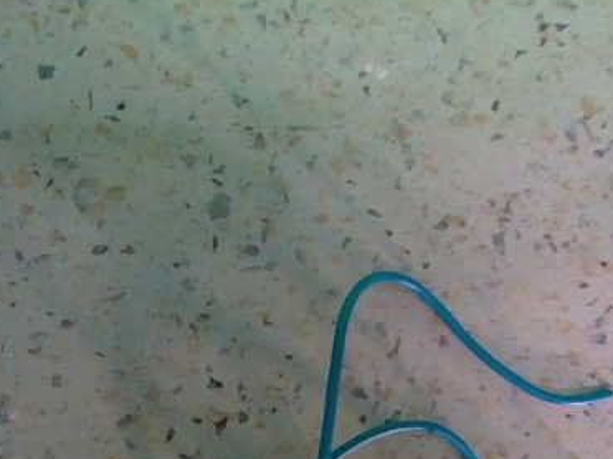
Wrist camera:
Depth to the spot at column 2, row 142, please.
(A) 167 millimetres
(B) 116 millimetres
B
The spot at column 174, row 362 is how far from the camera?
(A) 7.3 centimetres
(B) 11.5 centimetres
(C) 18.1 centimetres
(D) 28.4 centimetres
B
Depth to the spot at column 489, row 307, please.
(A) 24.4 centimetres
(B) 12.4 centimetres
B
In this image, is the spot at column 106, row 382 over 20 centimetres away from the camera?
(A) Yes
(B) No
B
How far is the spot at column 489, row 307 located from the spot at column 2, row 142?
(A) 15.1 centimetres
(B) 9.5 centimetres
B
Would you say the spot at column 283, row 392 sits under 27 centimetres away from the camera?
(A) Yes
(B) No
A
